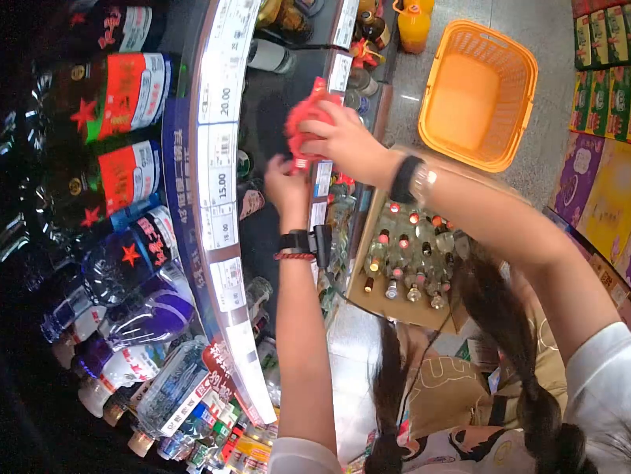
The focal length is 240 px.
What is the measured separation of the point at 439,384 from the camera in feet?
1.643

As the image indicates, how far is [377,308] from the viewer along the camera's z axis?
828 millimetres

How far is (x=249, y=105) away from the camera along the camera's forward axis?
47.4cm

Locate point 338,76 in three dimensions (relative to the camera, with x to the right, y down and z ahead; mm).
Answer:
(34, -321, 407)

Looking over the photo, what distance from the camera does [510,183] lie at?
0.721m

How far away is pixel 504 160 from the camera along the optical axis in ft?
1.684

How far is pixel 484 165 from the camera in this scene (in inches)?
21.18

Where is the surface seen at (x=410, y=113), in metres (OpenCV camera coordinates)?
(0.341, -0.474, 0.780)

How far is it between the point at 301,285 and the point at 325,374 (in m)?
0.134

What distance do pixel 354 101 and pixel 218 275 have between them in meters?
0.527

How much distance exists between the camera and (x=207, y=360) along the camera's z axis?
29.5 cm

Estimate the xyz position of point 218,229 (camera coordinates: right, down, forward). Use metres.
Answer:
(-0.102, -0.009, 0.239)

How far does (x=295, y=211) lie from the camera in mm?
368

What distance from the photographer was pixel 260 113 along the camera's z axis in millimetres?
479
